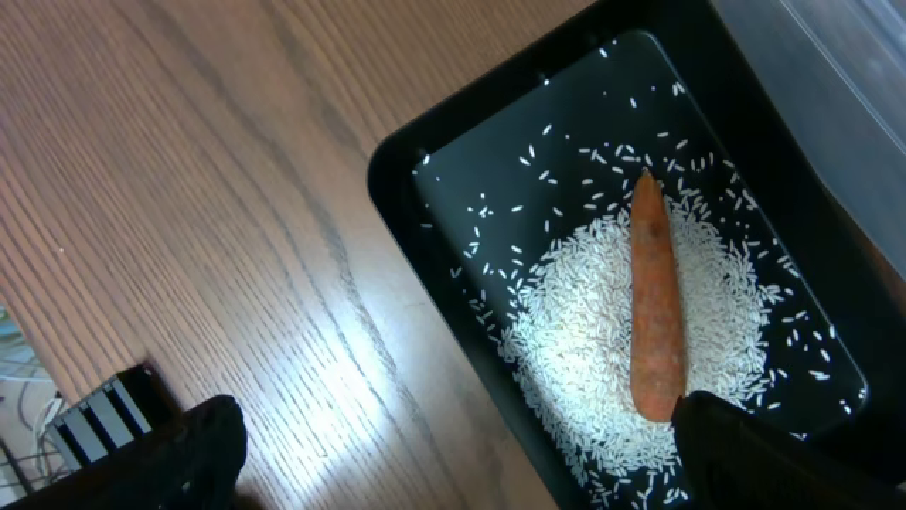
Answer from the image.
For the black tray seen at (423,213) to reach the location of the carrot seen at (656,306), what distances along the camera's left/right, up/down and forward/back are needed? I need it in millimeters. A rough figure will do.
right by 121, then down by 51, then back by 31
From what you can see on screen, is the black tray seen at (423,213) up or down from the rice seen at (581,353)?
up
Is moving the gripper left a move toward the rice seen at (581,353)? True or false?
False.
